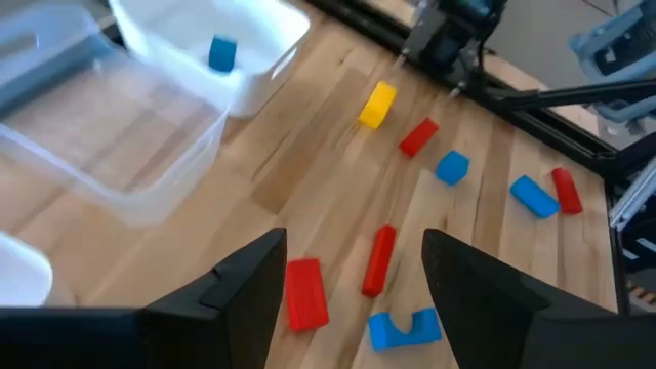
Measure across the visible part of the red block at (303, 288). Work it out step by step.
True size ≈ 6.0 cm
Endpoints: (299, 260), (310, 329)
Size in pixels = √((310 − 299)² + (329 − 260)²) = 70 px
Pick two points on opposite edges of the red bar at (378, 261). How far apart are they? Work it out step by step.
True size ≈ 7.7 cm
Endpoints: (370, 296), (388, 224)
Size in pixels = √((388 − 370)² + (296 − 224)²) = 74 px
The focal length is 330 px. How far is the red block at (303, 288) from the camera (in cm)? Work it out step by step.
Distance from the camera = focal length × true size ÷ size in pixels = 330 × 6.0 ÷ 70 = 28.3 cm
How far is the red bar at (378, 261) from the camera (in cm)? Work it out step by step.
Distance from the camera = focal length × true size ÷ size in pixels = 330 × 7.7 ÷ 74 = 34.3 cm
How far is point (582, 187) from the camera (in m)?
0.546
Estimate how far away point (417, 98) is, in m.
0.528
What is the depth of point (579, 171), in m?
0.565
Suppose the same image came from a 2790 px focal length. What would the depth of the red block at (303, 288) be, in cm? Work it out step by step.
Distance from the camera = focal length × true size ÷ size in pixels = 2790 × 6.0 ÷ 70 = 239.1 cm
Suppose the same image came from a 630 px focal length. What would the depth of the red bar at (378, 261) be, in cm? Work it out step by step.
Distance from the camera = focal length × true size ÷ size in pixels = 630 × 7.7 ÷ 74 = 65.6 cm
